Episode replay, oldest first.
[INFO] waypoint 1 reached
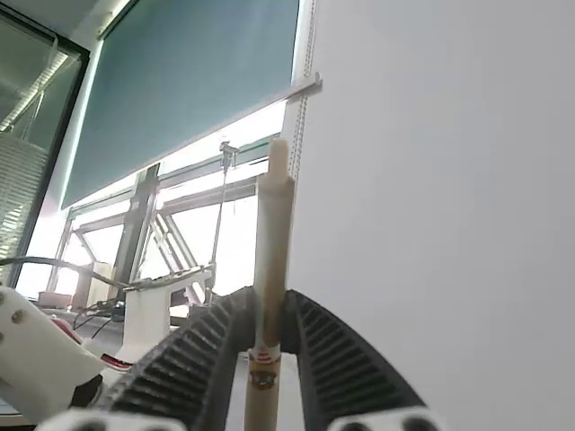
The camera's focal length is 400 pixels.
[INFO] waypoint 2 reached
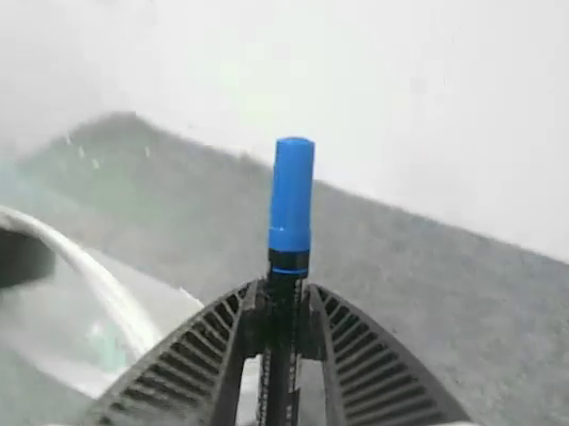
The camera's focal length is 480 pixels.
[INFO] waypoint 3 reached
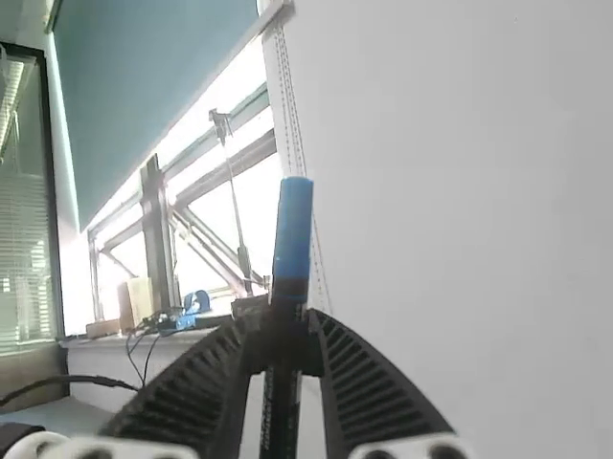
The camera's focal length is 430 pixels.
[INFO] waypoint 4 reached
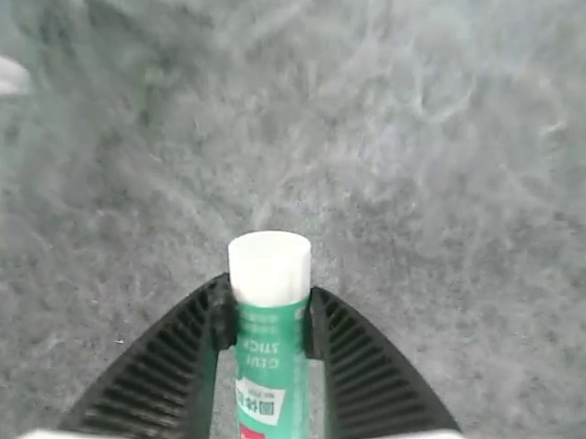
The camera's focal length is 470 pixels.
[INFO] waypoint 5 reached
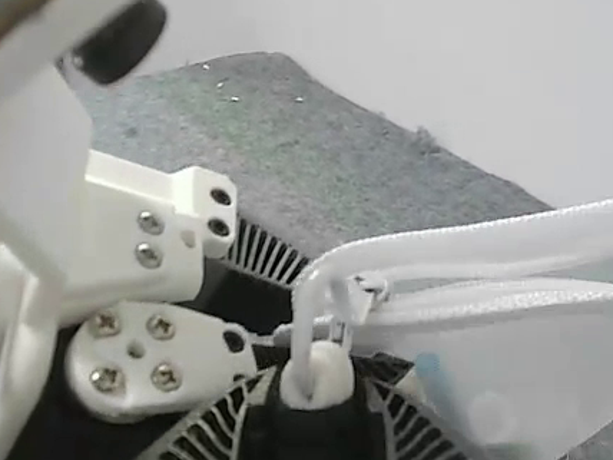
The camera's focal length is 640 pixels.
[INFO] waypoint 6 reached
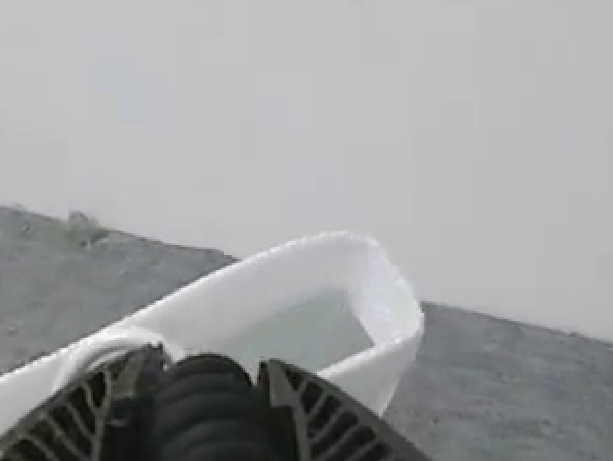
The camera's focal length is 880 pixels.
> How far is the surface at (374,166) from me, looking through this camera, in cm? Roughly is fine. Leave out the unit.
54
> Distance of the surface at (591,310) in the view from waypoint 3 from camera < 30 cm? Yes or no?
No.
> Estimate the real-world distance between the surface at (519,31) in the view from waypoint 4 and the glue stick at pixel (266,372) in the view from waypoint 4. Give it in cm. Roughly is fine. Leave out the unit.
18
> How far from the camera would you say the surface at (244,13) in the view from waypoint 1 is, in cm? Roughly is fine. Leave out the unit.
117
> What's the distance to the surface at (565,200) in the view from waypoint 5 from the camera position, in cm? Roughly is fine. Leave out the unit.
58
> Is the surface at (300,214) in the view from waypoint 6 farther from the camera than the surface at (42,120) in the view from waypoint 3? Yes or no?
No.
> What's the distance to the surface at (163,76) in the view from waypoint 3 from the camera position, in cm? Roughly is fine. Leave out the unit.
122
